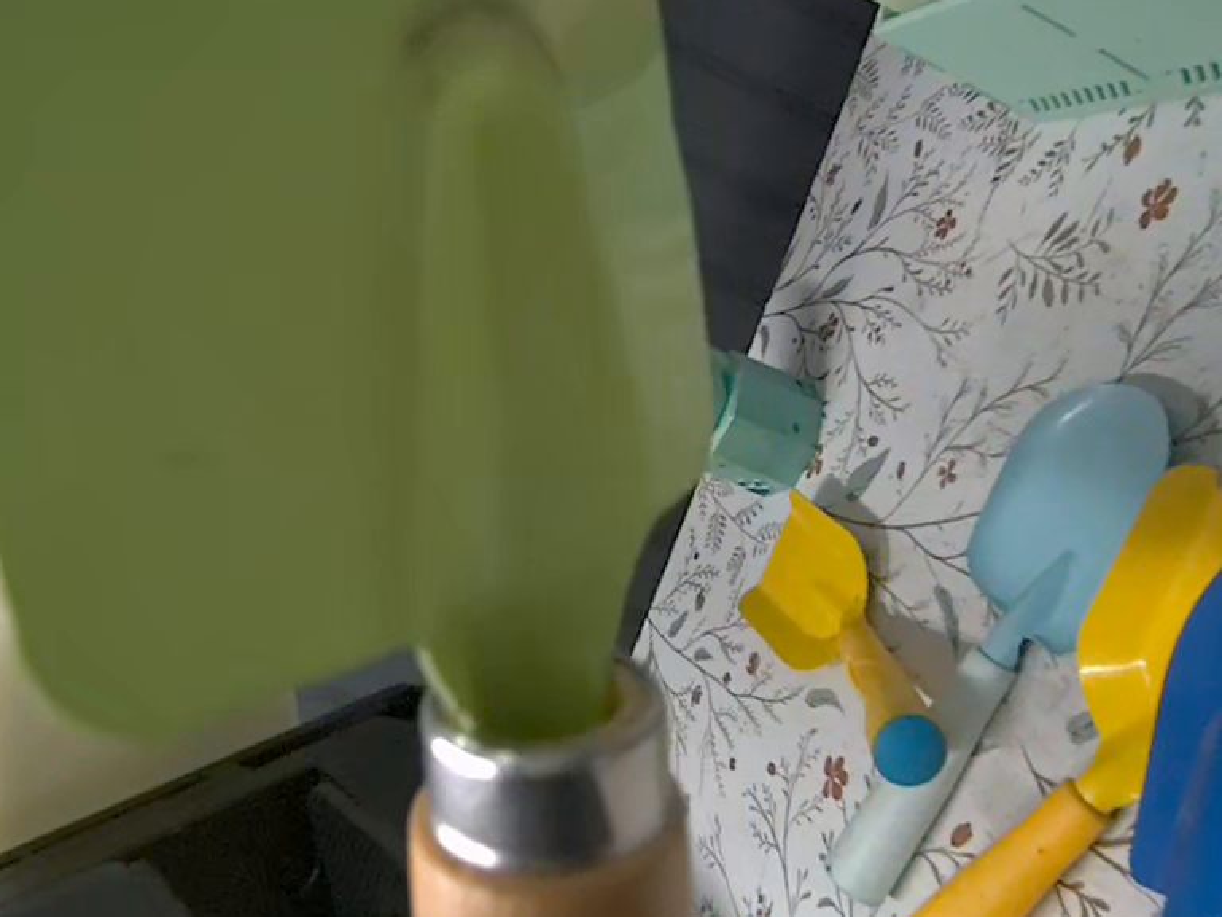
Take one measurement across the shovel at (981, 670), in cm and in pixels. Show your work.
Physical span ≈ 20.2 cm
Edges: (866, 901), (1124, 386)
Span in the image = √((1124 - 866)² + (901 - 386)²) = 576 px
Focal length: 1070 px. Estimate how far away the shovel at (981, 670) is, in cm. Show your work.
Distance from the camera = focal length · physical span / span in the image = 1070 · 20.2 / 576 = 37.5 cm
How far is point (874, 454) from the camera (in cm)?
51.7
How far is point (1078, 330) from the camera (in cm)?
41.4
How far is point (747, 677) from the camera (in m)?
0.56
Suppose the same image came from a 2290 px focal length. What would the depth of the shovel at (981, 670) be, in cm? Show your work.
Distance from the camera = focal length · physical span / span in the image = 2290 · 20.2 / 576 = 80.3 cm
